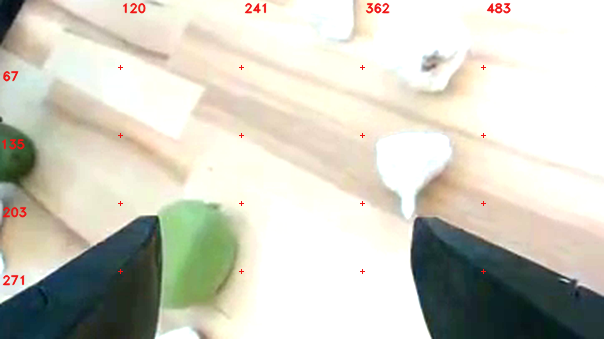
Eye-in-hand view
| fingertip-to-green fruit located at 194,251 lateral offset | 4 centimetres left |
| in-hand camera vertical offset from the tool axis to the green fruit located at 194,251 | 10 centimetres down |
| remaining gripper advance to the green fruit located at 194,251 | 15 centimetres |
